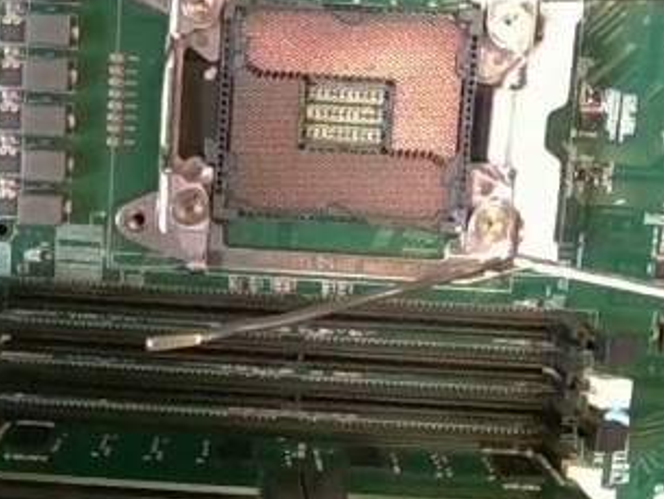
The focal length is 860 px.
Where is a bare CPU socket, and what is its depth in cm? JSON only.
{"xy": [334, 114], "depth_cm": 20.1}
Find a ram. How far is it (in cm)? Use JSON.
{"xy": [186, 456], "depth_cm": 19.2}
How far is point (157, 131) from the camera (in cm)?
20.2
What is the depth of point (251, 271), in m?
0.205
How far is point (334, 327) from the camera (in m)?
0.205
